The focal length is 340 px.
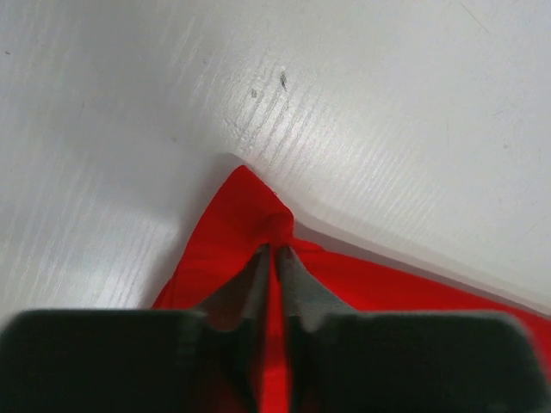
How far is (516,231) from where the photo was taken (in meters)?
0.220

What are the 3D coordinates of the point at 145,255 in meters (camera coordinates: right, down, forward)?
(-0.063, 0.021, 0.161)

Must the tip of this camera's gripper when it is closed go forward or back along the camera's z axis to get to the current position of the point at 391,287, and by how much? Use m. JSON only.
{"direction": "forward", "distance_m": 0.051}

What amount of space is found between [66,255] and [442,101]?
0.190m

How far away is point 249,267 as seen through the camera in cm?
11.2

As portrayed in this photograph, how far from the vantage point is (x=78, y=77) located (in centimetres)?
12.1

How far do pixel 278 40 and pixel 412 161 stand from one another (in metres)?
0.091

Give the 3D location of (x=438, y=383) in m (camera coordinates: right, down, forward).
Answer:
(0.014, 0.015, 0.029)

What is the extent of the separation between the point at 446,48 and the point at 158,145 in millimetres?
134

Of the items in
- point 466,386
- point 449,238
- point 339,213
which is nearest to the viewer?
point 466,386

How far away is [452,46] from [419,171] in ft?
0.198

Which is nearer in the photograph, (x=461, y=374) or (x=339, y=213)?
(x=461, y=374)

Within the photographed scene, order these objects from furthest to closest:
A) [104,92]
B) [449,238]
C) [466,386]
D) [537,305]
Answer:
[537,305] > [449,238] > [104,92] > [466,386]

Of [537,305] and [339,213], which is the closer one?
[339,213]

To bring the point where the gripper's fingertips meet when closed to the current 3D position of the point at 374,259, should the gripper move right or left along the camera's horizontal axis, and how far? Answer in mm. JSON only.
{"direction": "right", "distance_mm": 59}

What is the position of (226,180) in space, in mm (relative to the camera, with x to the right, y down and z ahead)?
(-23, -14, 153)

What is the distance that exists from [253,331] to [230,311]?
0.034ft

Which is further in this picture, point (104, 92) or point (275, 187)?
point (275, 187)

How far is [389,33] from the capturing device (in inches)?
5.56

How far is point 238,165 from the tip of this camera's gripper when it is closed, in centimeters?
4.1

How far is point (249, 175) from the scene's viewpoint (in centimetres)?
15.2

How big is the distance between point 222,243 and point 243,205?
0.070ft

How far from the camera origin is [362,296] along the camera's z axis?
19.2 cm

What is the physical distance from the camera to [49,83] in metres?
0.120

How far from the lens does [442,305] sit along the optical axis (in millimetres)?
218

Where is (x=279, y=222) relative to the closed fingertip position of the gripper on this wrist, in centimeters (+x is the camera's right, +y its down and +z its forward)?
(0.2, -1.2, 0.9)

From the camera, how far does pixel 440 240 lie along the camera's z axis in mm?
206
